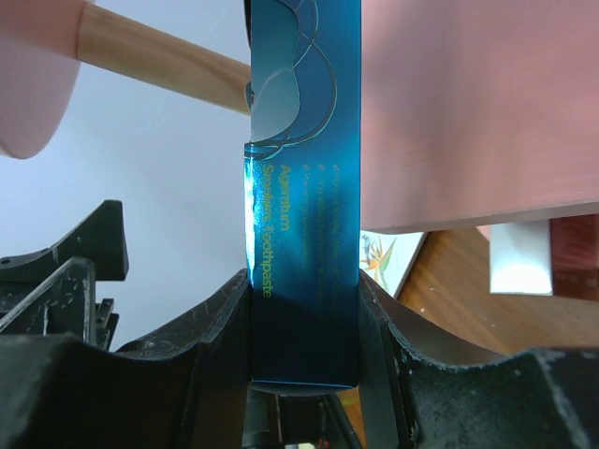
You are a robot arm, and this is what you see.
Input: Looking at this frame, how far are the fingertips from the blue-ended box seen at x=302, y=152 (mm)? Tell me briefly.
Output: About 51 mm straight-line.
